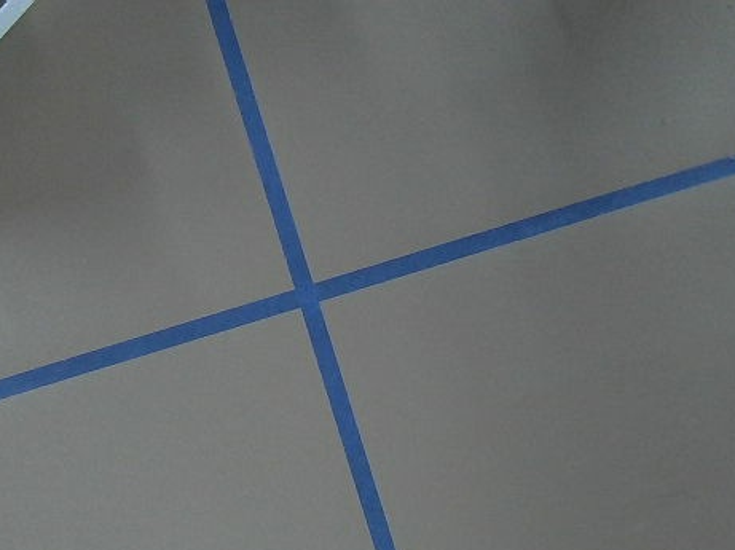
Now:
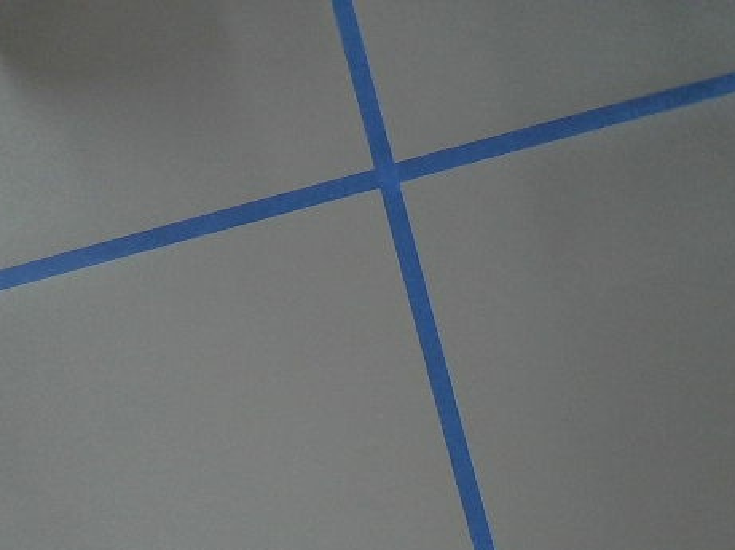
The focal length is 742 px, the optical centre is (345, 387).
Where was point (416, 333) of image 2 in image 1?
[342, 446]
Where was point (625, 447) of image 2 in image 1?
[547, 546]
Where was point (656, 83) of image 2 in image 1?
[557, 200]
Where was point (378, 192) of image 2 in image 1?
[299, 311]
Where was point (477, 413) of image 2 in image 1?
[404, 520]
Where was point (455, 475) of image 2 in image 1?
out of view
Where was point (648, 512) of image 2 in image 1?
out of view
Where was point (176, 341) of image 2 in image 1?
[108, 464]
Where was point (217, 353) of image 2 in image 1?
[149, 473]
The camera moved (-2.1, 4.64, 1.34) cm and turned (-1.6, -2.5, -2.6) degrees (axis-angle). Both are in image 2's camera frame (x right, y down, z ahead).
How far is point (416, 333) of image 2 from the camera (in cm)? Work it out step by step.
Match in image 1: (342, 446)
Lens distortion: small
Corrected for the turn = (342, 446) rotated by (1.6, 2.5, 2.6) degrees = (372, 426)
Disparity in y = 426 - 333 = 93 px
Pixels from centre = 426 - 387 = 39 px
Depth = (focal length · move down - pixels from centre · move ahead) / disparity = (742 · 4.64 - 39 · 1.34) / 93 = (3442.88 - 52.26) / 93 = 3390.62 / 93 = 36.5 cm
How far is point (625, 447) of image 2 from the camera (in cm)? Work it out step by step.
Match in image 1: (547, 546)
Lens distortion: small
Corrected for the turn = (547, 546) rotated by (1.6, 2.5, 2.6) degrees = (574, 536)
Disparity in y = 536 - 447 = 89 px
Pixels from centre = 536 - 387 = 149 px
Depth = (focal length · move down - pixels from centre · move ahead) / disparity = (742 · 4.64 - 149 · 1.34) / 89 = (3442.88 - 199.66) / 89 = 3243.22 / 89 = 36.4 cm
